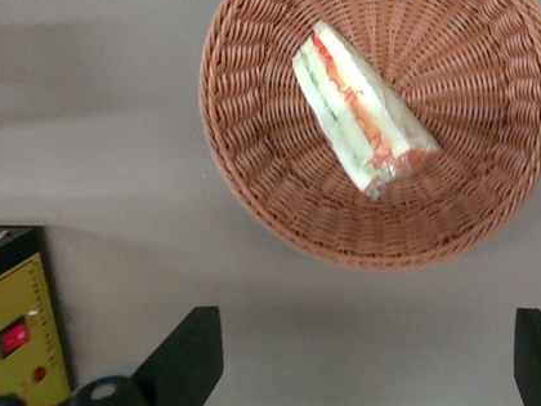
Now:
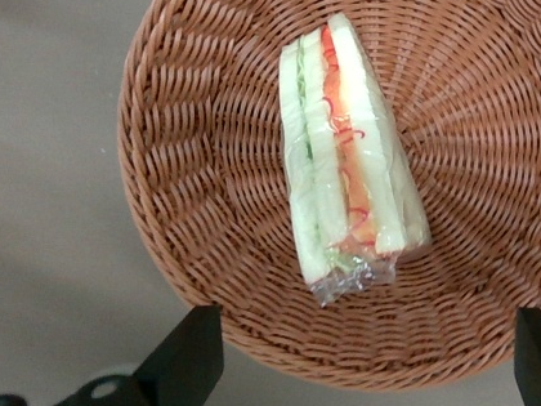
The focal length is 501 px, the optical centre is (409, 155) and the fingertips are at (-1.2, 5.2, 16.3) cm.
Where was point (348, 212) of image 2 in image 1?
[370, 140]
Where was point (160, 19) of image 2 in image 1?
[210, 73]
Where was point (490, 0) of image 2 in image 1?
out of view
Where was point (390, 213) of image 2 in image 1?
[394, 131]
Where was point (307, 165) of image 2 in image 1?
[335, 124]
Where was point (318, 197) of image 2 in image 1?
[348, 139]
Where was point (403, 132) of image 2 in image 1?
[393, 82]
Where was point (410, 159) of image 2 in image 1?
[404, 98]
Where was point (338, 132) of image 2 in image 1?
[346, 97]
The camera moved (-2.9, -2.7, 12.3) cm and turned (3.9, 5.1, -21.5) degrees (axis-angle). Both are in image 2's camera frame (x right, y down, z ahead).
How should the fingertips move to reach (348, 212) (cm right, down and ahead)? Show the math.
In image 1: (370, 140)
Lens distortion: small
With the camera's turn undone = (370, 140) rotated by (-3.9, -5.1, 21.5) degrees = (328, 152)
Shift in y = 152 - 212 = -60 px
Pixels from centre = 152 - 155 = -3 px
Depth = (focal length · move down - pixels from centre · move ahead) / shift = (501 · (-2.7) - (-3) · 12.3) / (-60) = (-1352.7 - (-36.9)) / (-60) = -1315.8 / (-60) = 21.9 cm
Right of the camera = (x - centre x) · depth / focal length = (348 - 409) · 21.9 / 501 = -2.7 cm
Down from the camera = (y - centre y) · depth / focal length = (212 - 155) · 21.9 / 501 = 2.5 cm
From the fingertips = (right, down, depth) - fingertips = (-2.7, 2.5, 21.9) - (-1.2, 5.2, 16.3) = (-1.5, -2.7, 5.6) cm
Would the fingertips close on that exact spot? no
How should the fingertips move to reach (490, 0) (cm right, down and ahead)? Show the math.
In image 1: out of view, so can't triangulate
Estimated depth ≈ 30.0 cm
Right of the camera = (x - centre x) · depth / focal length = (490 - 409) · 30.0 / 501 = 4.9 cm
Down from the camera = (y - centre y) · depth / focal length = (0 - 155) · 30.0 / 501 = -9.3 cm
From the fingertips = (right, down, depth) - fingertips = (4.9, -9.3, 30.0) - (-1.2, 5.2, 16.3) = (6.1, -14.5, 13.7) cm
Would the fingertips close on that exact spot? no
